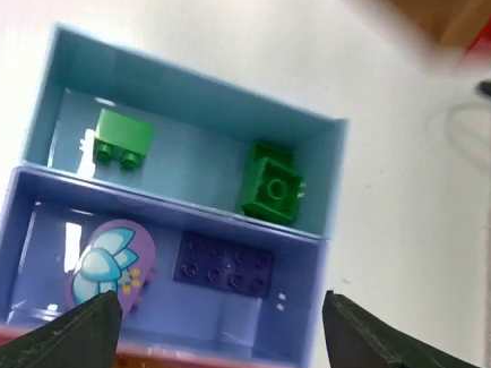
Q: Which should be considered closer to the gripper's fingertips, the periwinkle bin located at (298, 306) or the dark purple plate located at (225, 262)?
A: the periwinkle bin
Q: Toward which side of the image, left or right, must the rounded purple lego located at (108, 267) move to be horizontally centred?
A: right
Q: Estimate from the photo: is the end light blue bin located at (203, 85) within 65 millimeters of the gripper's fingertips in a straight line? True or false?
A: false
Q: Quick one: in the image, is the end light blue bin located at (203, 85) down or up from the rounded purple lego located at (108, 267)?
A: up
